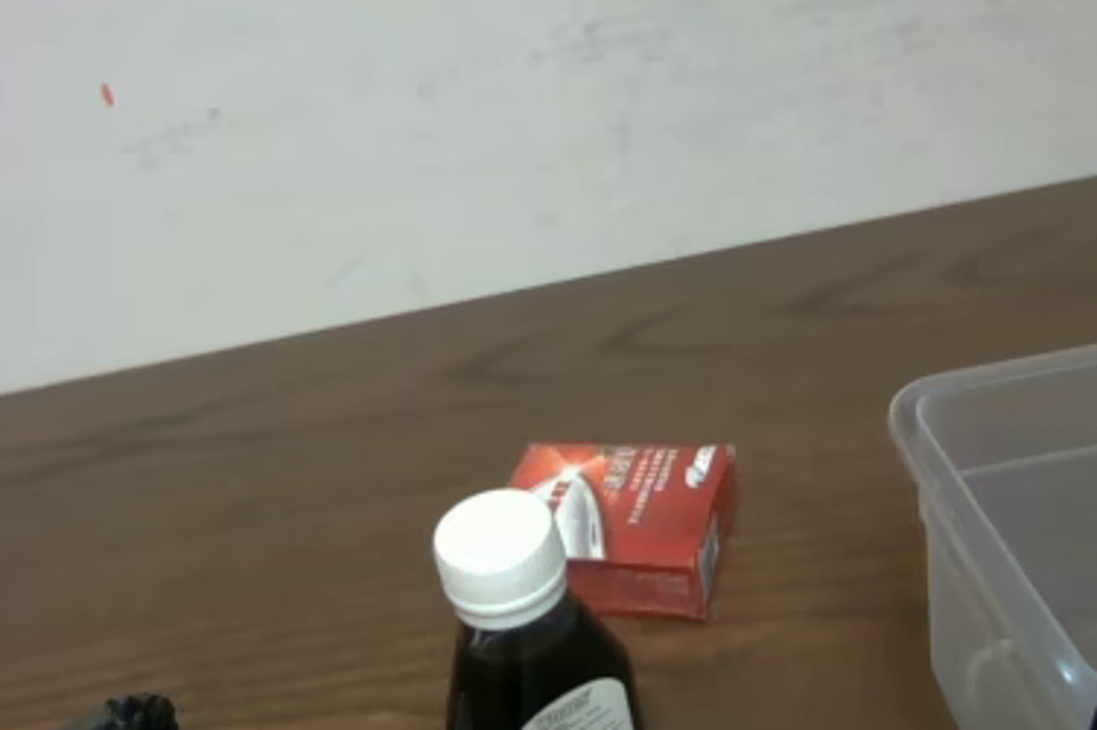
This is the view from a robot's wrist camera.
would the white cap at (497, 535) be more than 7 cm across no
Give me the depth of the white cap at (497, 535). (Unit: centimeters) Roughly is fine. 22 cm
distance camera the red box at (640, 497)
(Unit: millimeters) 351 mm
